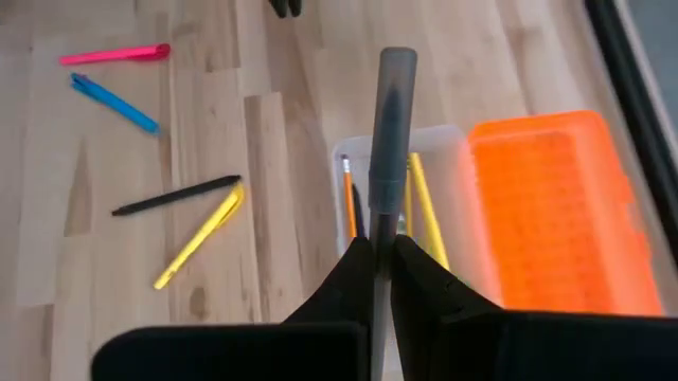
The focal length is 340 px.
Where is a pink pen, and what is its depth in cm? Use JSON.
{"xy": [144, 53], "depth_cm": 40.6}
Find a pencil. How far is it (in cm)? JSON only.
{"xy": [344, 158], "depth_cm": 35.6}
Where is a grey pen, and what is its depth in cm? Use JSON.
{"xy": [389, 139], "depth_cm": 9.2}
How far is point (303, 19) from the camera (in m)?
0.412
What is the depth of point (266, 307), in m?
0.344
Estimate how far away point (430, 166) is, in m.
0.361
